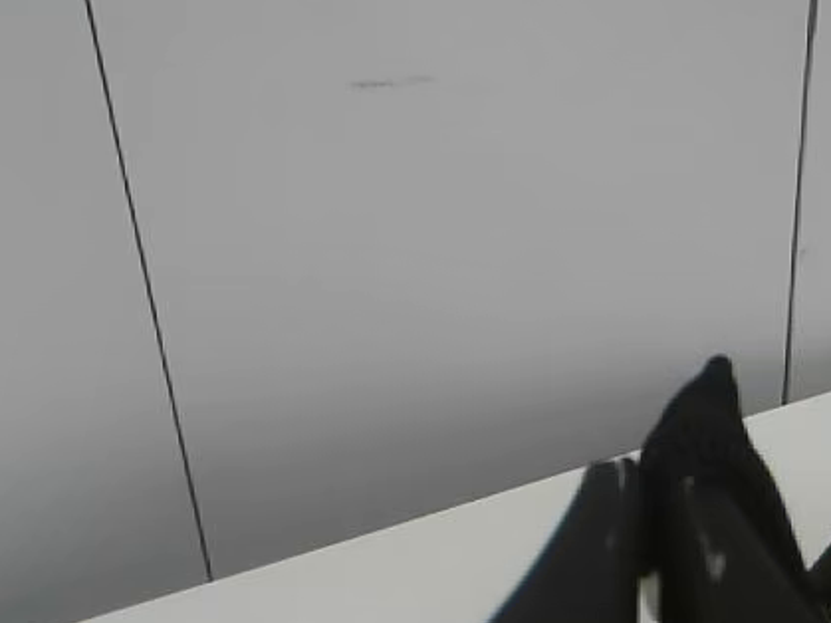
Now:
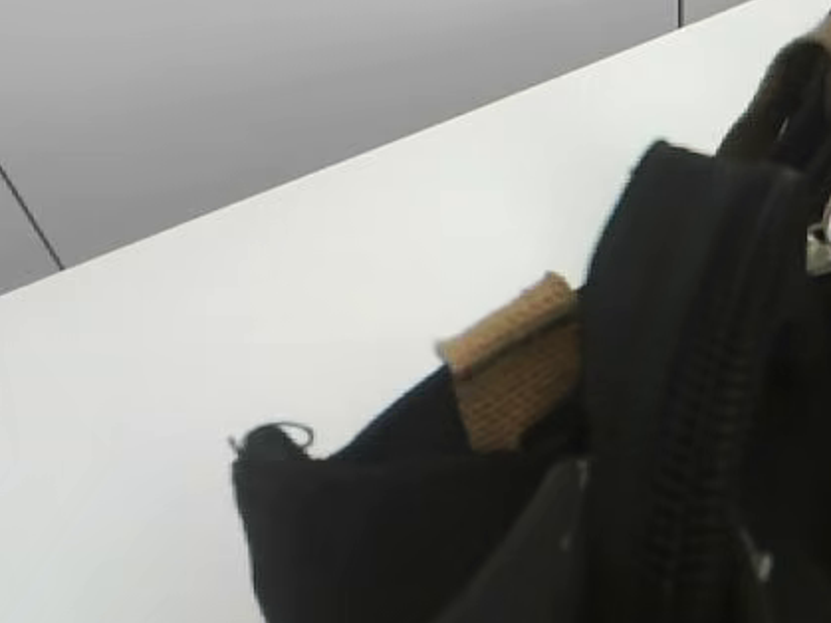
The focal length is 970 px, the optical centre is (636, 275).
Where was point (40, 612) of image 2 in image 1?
out of view
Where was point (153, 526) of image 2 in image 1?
out of view
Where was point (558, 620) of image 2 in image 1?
on the gripper
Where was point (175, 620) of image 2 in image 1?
out of view
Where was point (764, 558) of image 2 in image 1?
on the gripper
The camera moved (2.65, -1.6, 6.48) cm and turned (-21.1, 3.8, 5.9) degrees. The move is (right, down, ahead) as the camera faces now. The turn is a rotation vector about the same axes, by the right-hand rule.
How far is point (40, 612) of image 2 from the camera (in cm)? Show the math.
Same point in image 1: out of view, so can't triangulate
Depth ≈ 34.7 cm
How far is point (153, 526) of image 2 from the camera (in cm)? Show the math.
Same point in image 1: out of view, so can't triangulate
Depth ≈ 36.9 cm
